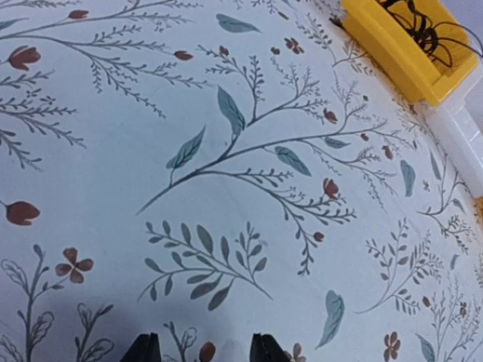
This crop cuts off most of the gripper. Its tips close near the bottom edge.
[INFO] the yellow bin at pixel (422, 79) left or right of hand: Right.
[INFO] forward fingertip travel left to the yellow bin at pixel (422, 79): 0.166 m.
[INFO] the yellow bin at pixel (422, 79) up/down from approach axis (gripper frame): 0.077 m up.
